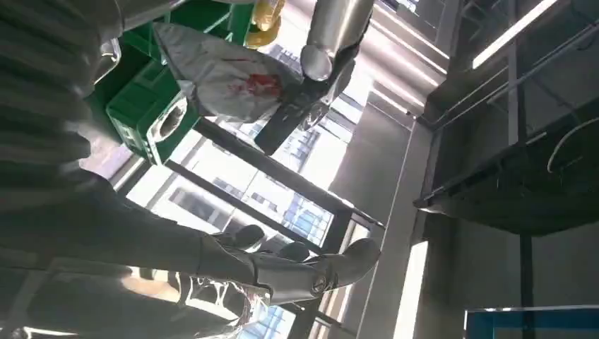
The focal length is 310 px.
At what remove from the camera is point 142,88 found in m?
0.73

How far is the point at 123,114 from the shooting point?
70.2 centimetres

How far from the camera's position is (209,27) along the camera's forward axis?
70.3 cm

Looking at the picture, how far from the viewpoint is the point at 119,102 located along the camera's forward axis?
0.71 metres

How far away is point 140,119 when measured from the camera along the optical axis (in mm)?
709

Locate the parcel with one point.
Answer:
(227, 78)
